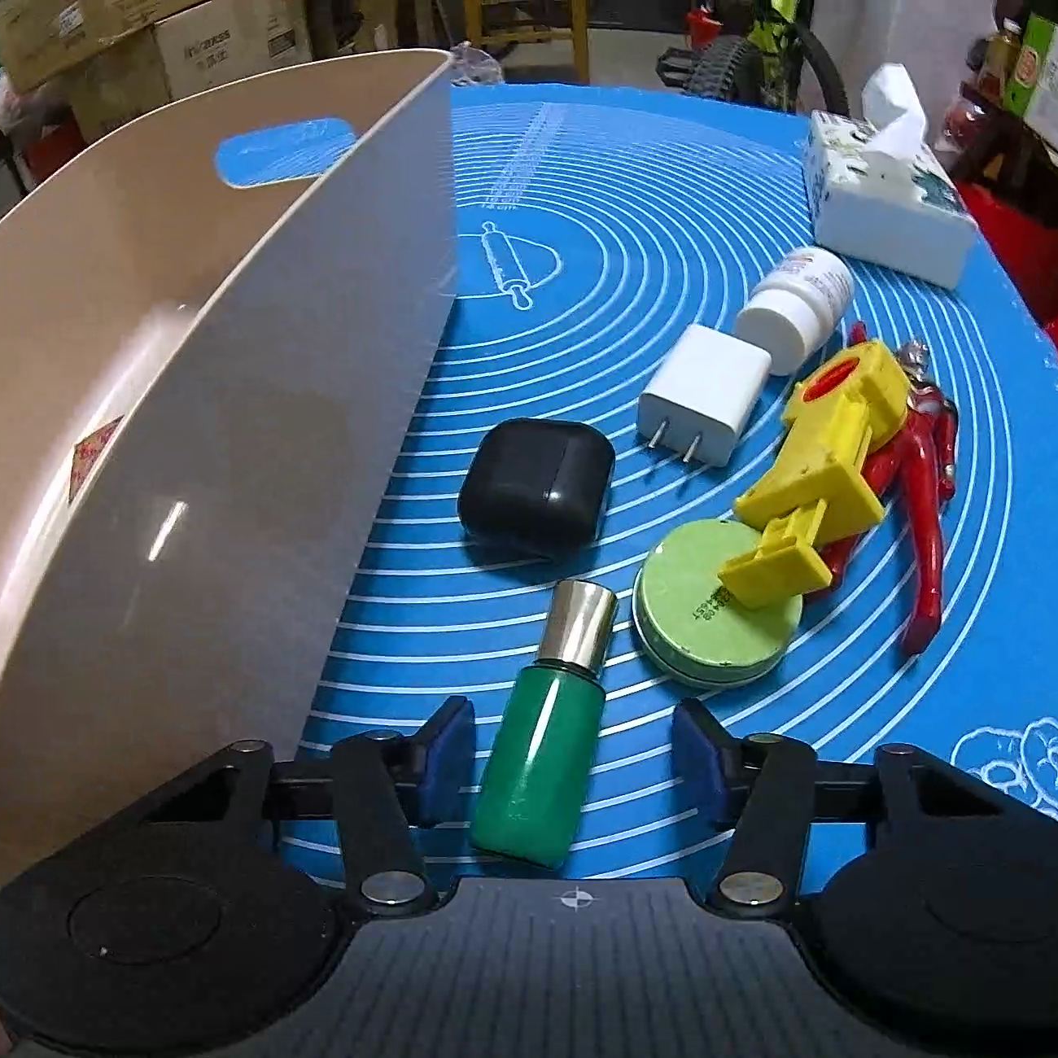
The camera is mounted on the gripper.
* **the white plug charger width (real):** 1.4 inches.
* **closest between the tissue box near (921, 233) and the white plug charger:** The white plug charger.
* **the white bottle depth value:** 8.2 inches.
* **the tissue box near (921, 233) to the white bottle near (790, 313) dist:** 5.7 inches.
